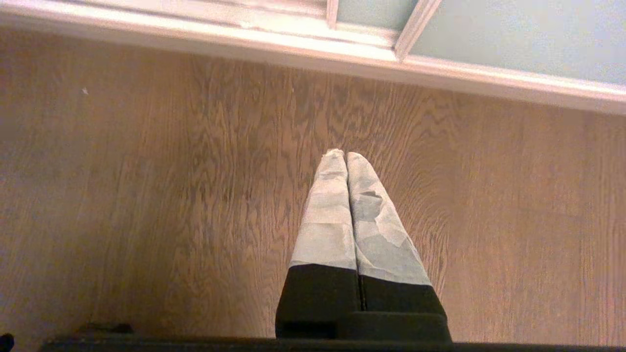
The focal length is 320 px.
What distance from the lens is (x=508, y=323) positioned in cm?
63.8

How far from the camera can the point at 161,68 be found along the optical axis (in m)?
0.648

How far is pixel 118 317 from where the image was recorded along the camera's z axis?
60.8 cm

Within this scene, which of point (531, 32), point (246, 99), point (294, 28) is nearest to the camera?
point (531, 32)

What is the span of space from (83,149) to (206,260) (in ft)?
1.110

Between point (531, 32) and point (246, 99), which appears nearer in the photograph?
point (531, 32)

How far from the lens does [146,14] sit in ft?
1.909

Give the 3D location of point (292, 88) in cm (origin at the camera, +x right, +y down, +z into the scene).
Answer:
(-4.8, -18.7, 65.4)

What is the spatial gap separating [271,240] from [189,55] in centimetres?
42.3

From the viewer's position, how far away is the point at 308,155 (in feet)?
2.120

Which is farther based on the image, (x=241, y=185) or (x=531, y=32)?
(x=241, y=185)

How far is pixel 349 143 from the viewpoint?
0.651 meters

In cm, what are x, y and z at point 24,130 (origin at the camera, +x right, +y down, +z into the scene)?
(-59.3, -9.9, 63.1)

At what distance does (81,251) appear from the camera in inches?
24.26

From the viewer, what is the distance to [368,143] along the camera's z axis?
0.653 meters

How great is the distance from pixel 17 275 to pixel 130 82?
44.1cm

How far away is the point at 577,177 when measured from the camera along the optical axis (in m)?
0.669

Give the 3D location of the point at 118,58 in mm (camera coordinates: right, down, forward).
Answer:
(-411, -250, 647)

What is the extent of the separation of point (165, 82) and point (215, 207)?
28.1cm

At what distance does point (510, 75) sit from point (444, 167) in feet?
0.683

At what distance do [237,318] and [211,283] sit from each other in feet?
0.287

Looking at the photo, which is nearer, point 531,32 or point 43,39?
point 531,32

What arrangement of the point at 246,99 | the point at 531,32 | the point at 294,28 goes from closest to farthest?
1. the point at 531,32
2. the point at 294,28
3. the point at 246,99
